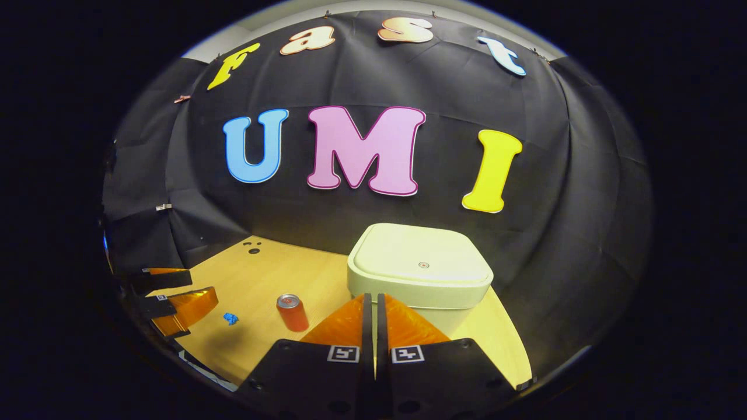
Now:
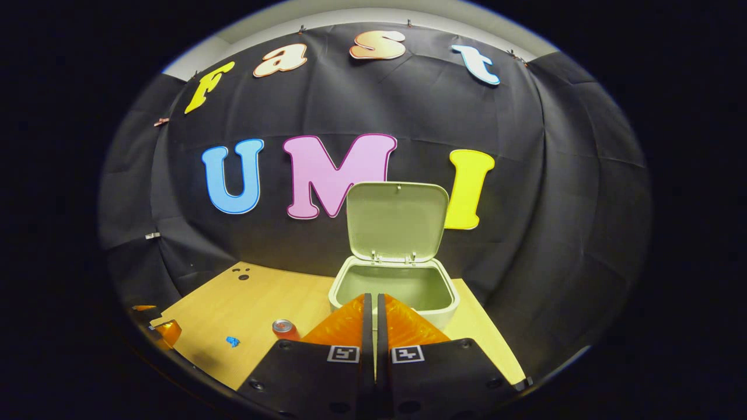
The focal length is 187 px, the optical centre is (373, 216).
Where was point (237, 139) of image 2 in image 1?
[261, 110]
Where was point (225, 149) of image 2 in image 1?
[248, 119]
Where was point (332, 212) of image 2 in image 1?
[354, 183]
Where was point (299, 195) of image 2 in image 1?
[321, 163]
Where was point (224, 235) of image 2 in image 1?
[238, 207]
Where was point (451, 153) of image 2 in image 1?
[480, 132]
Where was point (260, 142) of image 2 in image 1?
[285, 112]
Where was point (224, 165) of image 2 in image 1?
[246, 135]
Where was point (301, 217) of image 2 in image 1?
[321, 187]
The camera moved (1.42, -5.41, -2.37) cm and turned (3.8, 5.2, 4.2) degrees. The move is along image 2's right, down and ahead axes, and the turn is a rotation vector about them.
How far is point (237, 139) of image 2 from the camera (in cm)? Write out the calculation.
In image 1: (261, 110)
Lens distortion: too large to triangulate
Estimated depth ≈ 47.9 cm
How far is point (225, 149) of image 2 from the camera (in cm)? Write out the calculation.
In image 1: (248, 119)
Lens distortion: too large to triangulate
Estimated depth ≈ 47.0 cm
